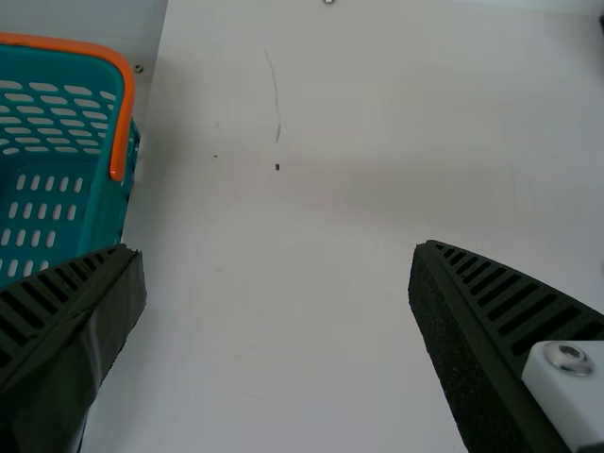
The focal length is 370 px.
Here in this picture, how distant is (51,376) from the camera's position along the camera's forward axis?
0.225 feet

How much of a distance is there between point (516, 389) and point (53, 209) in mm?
531

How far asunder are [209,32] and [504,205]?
343 mm

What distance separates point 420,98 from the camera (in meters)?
0.375

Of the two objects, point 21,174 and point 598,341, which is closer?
point 598,341

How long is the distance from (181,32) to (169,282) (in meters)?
0.257

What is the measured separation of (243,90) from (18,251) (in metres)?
0.341

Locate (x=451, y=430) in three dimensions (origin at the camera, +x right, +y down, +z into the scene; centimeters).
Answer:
(11.9, 16.7, 28.9)

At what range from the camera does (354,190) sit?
1.121 ft

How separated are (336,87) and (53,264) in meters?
0.391

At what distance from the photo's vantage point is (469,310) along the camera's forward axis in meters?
0.084

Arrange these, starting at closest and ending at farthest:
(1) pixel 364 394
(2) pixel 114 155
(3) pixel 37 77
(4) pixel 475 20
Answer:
(2) pixel 114 155 → (1) pixel 364 394 → (3) pixel 37 77 → (4) pixel 475 20

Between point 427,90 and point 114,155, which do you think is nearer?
point 114,155

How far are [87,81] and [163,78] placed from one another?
2.65 inches

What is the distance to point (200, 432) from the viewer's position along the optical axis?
278 millimetres

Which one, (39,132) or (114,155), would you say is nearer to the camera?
(114,155)

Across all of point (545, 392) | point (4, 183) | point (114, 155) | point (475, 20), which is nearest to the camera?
point (545, 392)

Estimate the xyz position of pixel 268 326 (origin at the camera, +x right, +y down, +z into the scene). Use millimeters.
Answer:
(-28, 87, 303)

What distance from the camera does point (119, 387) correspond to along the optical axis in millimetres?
283

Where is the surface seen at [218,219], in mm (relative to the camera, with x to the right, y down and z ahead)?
(-74, -1, 326)

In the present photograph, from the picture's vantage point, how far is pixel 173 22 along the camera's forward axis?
0.381 m

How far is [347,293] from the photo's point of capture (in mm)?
315

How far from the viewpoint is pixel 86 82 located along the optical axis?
33.5cm
